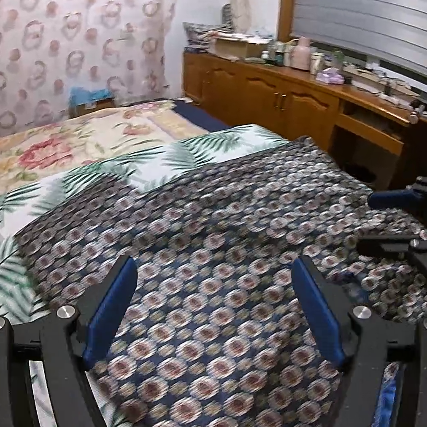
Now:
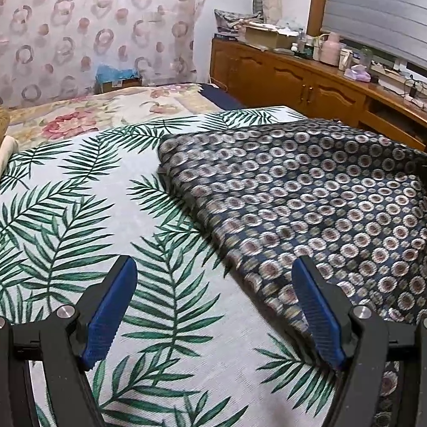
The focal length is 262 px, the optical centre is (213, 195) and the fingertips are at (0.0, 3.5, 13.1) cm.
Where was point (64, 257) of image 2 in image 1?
[39, 311]
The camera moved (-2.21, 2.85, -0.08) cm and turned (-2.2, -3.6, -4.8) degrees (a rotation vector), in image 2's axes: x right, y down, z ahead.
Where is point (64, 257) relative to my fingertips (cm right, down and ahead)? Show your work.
Match in image 1: (39, 311)
Lens distortion: too large to triangulate
Estimated depth ≈ 18.0 cm
Right of the camera ≈ -11.9 cm
Down from the camera ≈ 4.9 cm
Offset = (right, down, depth) − fingertips = (-11.9, 4.9, 18.0) − (0.0, 3.5, 13.1) = (-11.9, 1.4, 4.9) cm
Between the fingers? no
